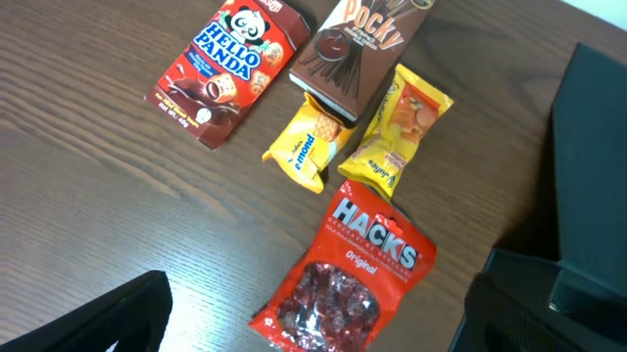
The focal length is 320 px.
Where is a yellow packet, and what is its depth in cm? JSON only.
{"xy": [414, 104], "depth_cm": 28.9}
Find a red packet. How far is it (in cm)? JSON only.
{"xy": [368, 258], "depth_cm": 27.9}
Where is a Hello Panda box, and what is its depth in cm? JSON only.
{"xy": [206, 92], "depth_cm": 26.6}
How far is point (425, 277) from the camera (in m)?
0.313
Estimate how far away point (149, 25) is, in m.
0.306
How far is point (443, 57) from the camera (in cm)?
32.7
